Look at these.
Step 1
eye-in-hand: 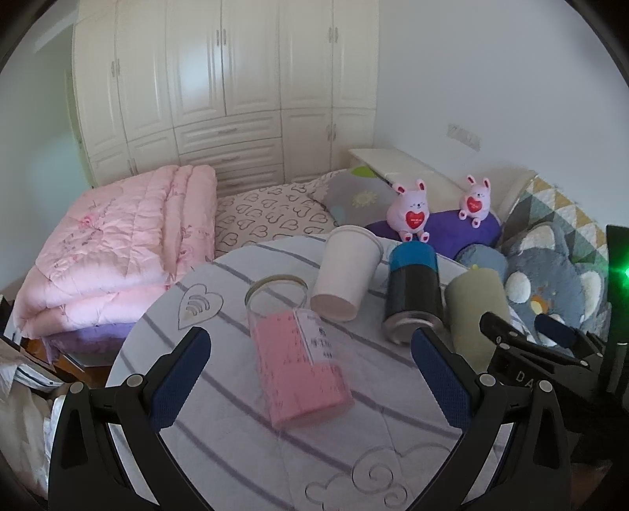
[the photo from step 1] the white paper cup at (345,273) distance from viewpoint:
24.7 cm
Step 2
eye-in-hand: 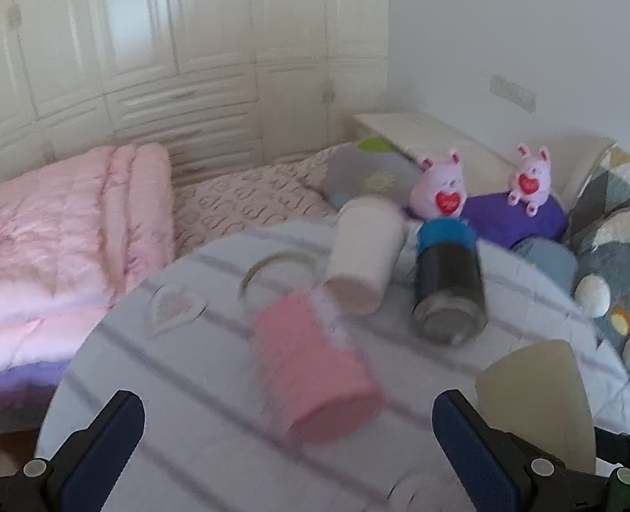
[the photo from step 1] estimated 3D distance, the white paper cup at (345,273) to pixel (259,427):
17.3 cm
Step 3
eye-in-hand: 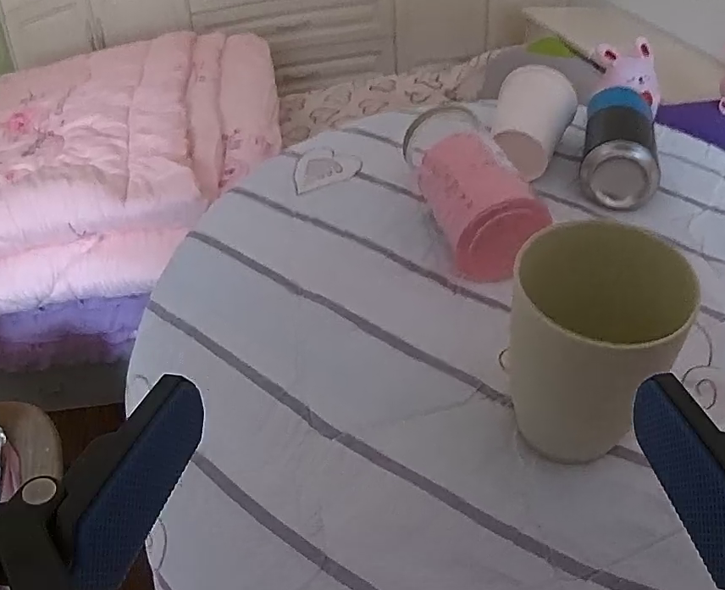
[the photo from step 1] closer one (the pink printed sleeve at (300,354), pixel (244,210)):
The pink printed sleeve at (300,354)
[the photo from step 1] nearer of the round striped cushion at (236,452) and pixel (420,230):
The round striped cushion at (236,452)
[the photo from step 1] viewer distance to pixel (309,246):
35.9 cm
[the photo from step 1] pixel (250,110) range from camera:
144.9 cm
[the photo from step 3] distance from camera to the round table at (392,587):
20.3 cm
